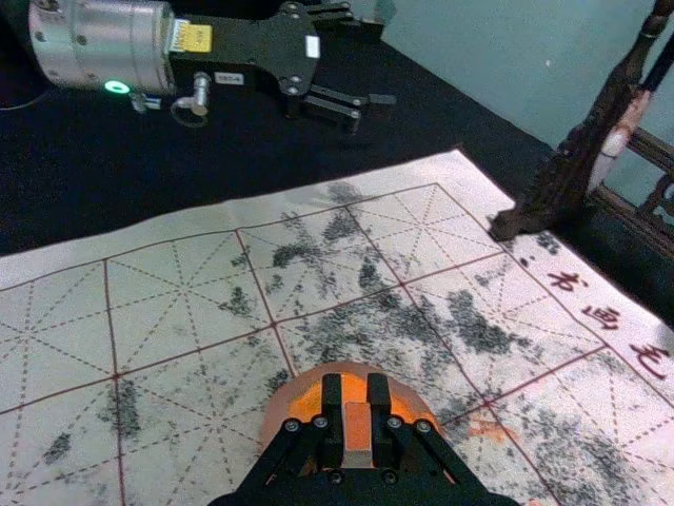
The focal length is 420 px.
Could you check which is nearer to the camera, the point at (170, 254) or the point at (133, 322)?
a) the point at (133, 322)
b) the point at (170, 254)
a) the point at (133, 322)
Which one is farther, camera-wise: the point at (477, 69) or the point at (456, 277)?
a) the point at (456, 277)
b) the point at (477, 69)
b) the point at (477, 69)
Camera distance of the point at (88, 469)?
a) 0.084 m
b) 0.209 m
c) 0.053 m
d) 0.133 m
b) 0.209 m
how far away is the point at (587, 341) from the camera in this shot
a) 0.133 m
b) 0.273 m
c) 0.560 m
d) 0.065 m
b) 0.273 m
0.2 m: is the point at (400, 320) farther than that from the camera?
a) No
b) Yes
b) Yes
